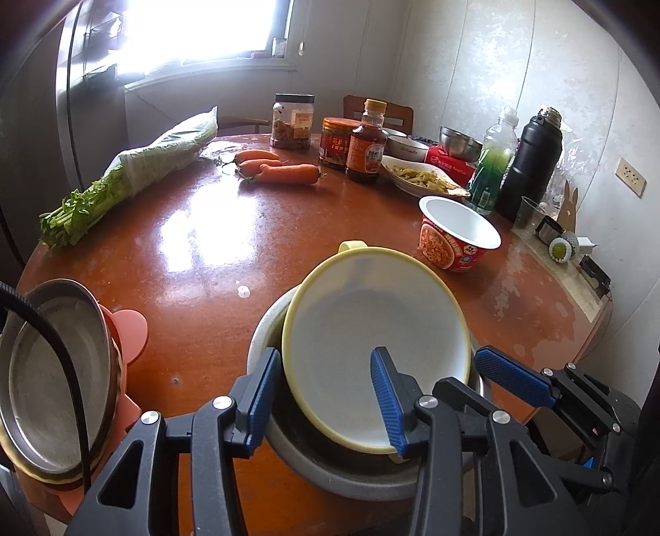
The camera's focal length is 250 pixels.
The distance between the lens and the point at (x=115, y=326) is 131 mm.
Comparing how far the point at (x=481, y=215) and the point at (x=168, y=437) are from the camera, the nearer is the point at (x=168, y=437).
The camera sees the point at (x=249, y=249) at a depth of 251 mm.
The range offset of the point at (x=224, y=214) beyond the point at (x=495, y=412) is 229 mm.
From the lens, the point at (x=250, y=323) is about 190 mm away.
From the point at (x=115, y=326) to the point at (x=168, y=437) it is 124 mm.
